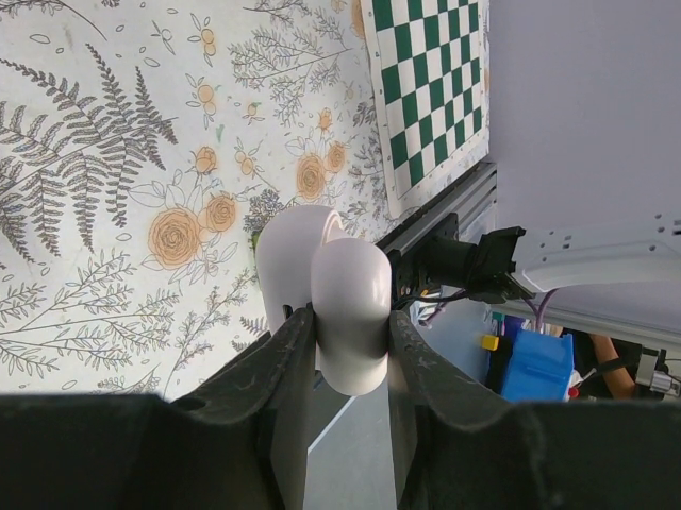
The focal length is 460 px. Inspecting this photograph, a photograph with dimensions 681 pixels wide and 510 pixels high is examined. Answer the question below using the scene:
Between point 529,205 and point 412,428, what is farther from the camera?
point 529,205

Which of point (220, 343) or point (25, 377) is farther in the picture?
point (220, 343)

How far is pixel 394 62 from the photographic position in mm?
499

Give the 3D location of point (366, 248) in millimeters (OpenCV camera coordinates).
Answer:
(7, -2, 129)

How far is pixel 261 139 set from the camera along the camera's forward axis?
0.358 m

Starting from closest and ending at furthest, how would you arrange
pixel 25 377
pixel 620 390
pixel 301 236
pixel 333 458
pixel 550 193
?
1. pixel 301 236
2. pixel 25 377
3. pixel 333 458
4. pixel 550 193
5. pixel 620 390

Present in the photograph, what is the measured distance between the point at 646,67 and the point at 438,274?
43.8cm

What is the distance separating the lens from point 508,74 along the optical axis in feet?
2.484

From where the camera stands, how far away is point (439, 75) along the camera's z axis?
0.596 meters

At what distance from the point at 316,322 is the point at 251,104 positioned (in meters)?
0.255

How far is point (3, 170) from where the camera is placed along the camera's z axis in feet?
0.736

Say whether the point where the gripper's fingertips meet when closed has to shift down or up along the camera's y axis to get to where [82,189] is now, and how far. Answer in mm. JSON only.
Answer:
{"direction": "up", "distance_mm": 56}

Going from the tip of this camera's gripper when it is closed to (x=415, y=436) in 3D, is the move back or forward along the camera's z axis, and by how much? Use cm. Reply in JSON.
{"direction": "back", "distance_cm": 7.9}

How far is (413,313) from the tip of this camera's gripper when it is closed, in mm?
498

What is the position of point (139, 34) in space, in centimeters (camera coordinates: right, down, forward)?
(-11.6, -12.8, 26.9)

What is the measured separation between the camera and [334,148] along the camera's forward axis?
436mm

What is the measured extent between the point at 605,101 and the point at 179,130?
675mm

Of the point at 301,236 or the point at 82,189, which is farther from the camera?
the point at 82,189

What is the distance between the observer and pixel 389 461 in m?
0.649

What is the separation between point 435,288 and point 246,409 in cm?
60.5

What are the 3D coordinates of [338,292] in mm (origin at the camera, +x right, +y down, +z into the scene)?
(0, 10, 126)

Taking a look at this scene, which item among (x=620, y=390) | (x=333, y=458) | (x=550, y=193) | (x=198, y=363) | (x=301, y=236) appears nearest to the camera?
(x=301, y=236)

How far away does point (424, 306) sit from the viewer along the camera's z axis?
0.663 meters

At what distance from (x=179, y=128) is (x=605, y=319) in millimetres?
870

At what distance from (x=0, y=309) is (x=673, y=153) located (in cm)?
83.5

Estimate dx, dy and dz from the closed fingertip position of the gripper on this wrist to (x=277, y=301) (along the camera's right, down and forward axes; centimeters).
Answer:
(-2.4, -0.5, 0.5)

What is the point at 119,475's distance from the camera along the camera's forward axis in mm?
32
